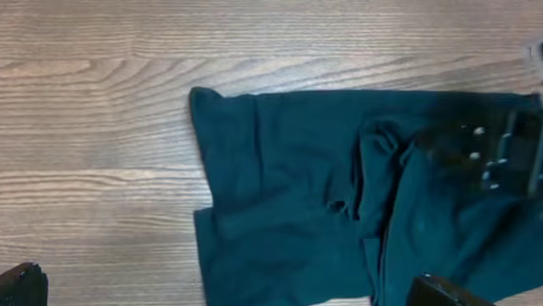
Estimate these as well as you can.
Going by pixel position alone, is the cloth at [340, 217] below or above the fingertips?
The cloth at [340, 217] appears above the fingertips in the picture.
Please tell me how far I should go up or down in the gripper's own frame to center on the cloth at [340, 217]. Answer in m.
The TCP, moving up or down in the end effector's frame to center on the cloth at [340, 217], needs to go 0.173 m down.
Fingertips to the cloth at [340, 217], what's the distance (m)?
Right now, the cloth at [340, 217] is 0.338 m from the gripper tips.
